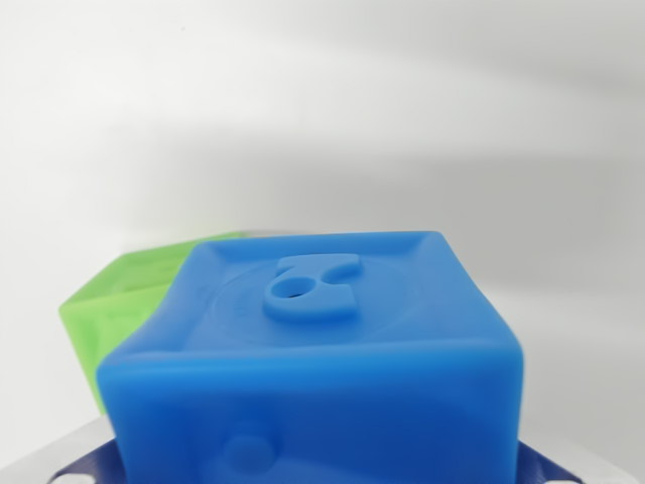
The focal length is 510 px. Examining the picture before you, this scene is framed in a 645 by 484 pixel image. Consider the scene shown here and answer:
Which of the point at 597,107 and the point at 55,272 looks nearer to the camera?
the point at 597,107

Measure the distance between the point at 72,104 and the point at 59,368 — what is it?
0.391ft

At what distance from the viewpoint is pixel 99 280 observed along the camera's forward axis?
7.62 inches

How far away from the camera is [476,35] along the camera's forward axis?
19.3 cm

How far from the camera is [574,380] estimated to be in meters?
0.235

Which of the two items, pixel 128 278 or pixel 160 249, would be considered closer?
pixel 128 278

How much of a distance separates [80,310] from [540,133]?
0.599 ft

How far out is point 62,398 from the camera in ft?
0.789

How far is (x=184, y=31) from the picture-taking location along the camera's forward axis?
194 mm

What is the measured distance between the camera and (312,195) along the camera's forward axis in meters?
0.212

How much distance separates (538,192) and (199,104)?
14.1 centimetres

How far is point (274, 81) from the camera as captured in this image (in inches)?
7.83

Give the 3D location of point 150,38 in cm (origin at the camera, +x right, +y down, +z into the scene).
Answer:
(-6.8, -7.8, 19.5)

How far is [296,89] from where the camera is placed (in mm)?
200

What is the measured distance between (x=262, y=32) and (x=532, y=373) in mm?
186

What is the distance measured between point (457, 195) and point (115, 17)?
14.9 cm

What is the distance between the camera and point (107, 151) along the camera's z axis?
0.682 ft

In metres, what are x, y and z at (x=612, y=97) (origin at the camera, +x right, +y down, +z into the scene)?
(0.109, -0.057, 0.199)

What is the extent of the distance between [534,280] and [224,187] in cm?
13.8

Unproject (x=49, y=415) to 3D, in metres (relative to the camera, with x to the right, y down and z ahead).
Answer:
(-0.132, 0.082, 0.243)

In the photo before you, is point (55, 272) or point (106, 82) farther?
point (55, 272)
